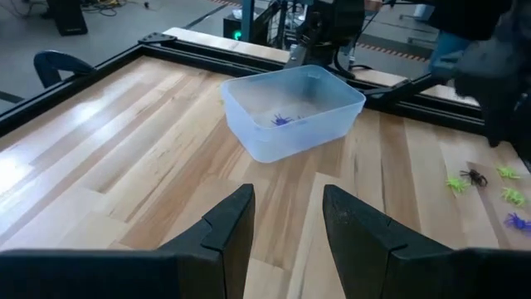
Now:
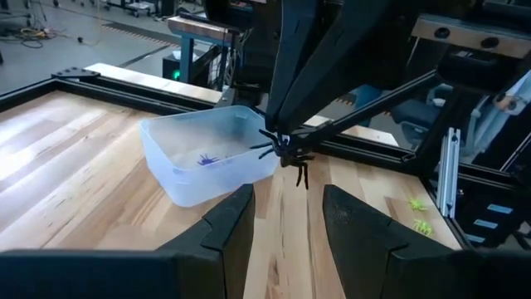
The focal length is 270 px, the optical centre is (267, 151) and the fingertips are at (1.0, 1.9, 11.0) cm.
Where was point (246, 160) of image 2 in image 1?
[320, 121]
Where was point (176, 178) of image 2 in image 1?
[257, 135]
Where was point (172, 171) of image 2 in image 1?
[254, 129]
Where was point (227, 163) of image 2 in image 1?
[302, 123]
